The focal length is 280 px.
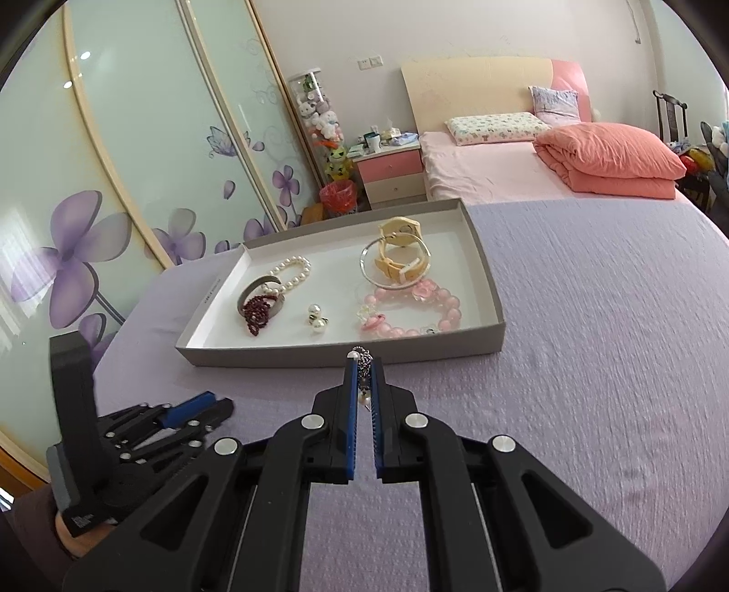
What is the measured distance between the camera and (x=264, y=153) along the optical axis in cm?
147.8

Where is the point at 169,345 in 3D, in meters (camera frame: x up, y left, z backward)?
(-0.072, 0.282, -0.332)

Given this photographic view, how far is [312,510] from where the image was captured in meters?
0.147

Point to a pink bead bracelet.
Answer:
[410, 314]

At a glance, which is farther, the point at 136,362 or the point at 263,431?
the point at 136,362

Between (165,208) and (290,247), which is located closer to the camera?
(290,247)

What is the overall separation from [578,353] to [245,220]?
1.470 meters

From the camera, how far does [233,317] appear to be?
0.328 m

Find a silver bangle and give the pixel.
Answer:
(396,262)

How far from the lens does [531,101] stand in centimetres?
143.1

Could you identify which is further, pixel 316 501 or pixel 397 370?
pixel 397 370

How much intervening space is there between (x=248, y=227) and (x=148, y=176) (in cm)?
64.4

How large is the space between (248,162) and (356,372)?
5.154ft

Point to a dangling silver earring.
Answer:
(364,400)

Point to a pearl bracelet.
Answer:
(292, 272)

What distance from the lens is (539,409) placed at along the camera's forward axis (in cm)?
15.5

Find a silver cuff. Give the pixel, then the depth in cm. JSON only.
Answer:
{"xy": [276, 306], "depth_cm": 30.6}

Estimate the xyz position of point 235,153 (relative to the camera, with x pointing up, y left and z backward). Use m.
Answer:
(0.756, 0.684, -1.245)

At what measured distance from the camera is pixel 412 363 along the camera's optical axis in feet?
0.709

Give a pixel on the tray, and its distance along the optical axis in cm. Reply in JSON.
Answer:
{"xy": [274, 356], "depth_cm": 23.1}

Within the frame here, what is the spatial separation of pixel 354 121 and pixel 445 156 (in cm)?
91.6

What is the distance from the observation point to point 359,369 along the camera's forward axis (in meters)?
0.118

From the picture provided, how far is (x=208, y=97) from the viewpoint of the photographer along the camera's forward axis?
1002 mm
